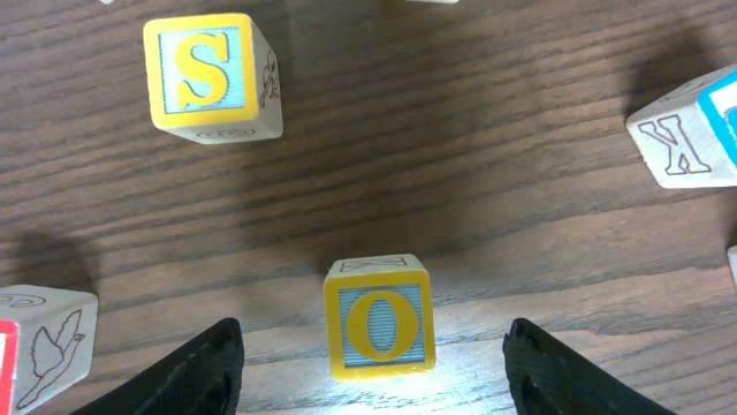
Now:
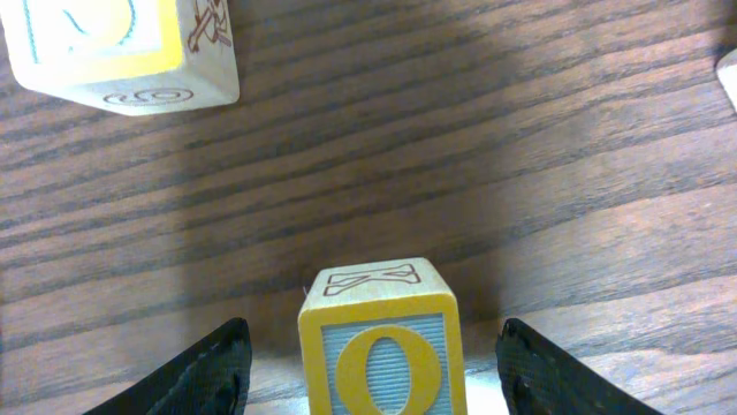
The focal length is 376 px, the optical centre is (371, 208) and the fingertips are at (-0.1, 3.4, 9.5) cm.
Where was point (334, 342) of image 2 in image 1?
[346, 301]
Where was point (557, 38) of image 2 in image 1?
[512, 98]
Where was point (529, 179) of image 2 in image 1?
[490, 198]
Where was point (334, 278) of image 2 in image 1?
[346, 264]
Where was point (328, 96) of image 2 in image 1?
[346, 135]
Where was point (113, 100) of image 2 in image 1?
[202, 135]
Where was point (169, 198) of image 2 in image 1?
[227, 204]
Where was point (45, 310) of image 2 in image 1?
[131, 284]
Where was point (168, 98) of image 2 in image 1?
[237, 134]
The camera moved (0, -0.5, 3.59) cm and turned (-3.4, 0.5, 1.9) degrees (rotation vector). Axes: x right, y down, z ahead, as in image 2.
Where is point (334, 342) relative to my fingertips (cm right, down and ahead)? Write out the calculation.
In image 1: (346, 301)
Lens distortion: small
With the camera's turn undone = (346, 301) rotated by (3.4, -0.5, -1.9) degrees = (346, 279)
Shift in y = 279 − 342 = -63 px
Pixels from centre = 279 − 208 = 71 px
Depth = (focal length × move down − pixels from centre × move ahead) / shift = (376 × (-0.5) − 71 × 3.59) / (-63) = (-188 − 254.89) / (-63) = -442.89 / (-63) = 7.0 cm
Right of the camera = (x − centre x) × depth / focal length = (334 − 371) × 7.0 / 376 = -0.7 cm
Down from the camera = (y − centre y) × depth / focal length = (342 − 208) × 7.0 / 376 = 2.5 cm
Offset = (right, down, depth) − fingertips = (-0.7, 2.5, 7.0) − (-0.1, 3.4, 9.5) = (-0.6, -0.9, -2.5) cm
If I closed now, would that point be between the fingertips? no
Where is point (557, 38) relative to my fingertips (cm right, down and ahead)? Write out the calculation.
In image 1: (512, 98)
Lens distortion: small
With the camera's turn undone = (512, 98) rotated by (3.4, -0.5, -1.9) degrees = (507, 69)
Shift in x = 507 − 557 = -50 px
Pixels from centre = 507 − 371 = 136 px
Depth = (focal length × move right − pixels from centre × move ahead) / shift = (376 × 0 − 136 × 3.59) / (-50) = (0 − 488.24) / (-50) = -488.24 / (-50) = 9.8 cm
Right of the camera = (x − centre x) × depth / focal length = (557 − 371) × 9.8 / 376 = 4.8 cm
Down from the camera = (y − centre y) × depth / focal length = (38 − 208) × 9.8 / 376 = -4.4 cm
Offset = (right, down, depth) − fingertips = (4.8, -4.4, 9.8) − (-0.1, 3.4, 9.5) = (4.9, -7.8, 0.3) cm
If I closed now, would that point be between the fingertips? no
